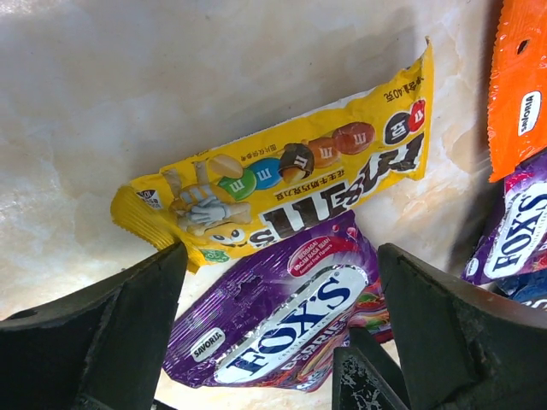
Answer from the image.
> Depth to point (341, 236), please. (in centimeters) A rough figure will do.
16cm
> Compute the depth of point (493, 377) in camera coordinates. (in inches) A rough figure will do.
3in
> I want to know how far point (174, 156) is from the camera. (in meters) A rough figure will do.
0.12m
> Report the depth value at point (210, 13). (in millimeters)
97mm
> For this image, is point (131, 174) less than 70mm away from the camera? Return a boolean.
false
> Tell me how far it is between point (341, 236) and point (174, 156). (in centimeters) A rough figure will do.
8cm
